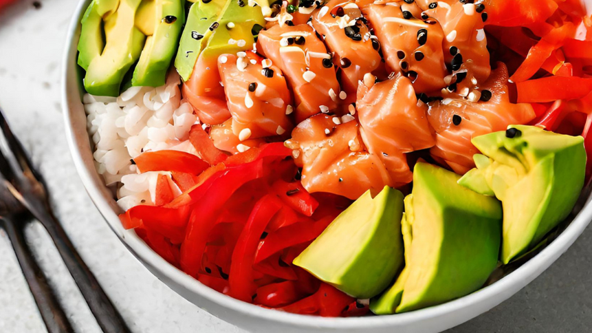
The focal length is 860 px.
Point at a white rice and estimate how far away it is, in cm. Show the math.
Location: (137, 135)
Edge pixels: (112, 185), (172, 70)
Apparent size = sqrt((172 - 112)^2 + (185 - 70)^2) = 130 px
Actual size ≈ 4.6 cm
Distance from the camera = focal length * actual size / apparent size = 860 * 4.6 / 130 = 30.4 cm
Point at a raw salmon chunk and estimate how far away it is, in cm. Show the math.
Location: (473, 120)
Edge pixels: (431, 153), (507, 92)
Apparent size = sqrt((507 - 431)^2 + (153 - 92)^2) = 97 px
Actual size ≈ 3.1 cm
Distance from the camera = focal length * actual size / apparent size = 860 * 3.1 / 97 = 27.5 cm
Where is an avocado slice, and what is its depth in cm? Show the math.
Location: (445, 243)
Edge pixels: (421, 307), (458, 177)
Apparent size = sqrt((458 - 421)^2 + (307 - 177)^2) = 135 px
Actual size ≈ 3.9 cm
Distance from the camera = focal length * actual size / apparent size = 860 * 3.9 / 135 = 24.8 cm
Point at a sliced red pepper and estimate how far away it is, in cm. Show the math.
Location: (211, 211)
Edge pixels: (180, 264), (240, 166)
Apparent size = sqrt((240 - 180)^2 + (264 - 166)^2) = 115 px
Actual size ≈ 3.6 cm
Distance from the camera = focal length * actual size / apparent size = 860 * 3.6 / 115 = 26.9 cm
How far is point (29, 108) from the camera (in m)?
0.366
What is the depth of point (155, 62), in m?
0.298
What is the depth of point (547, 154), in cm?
24.5
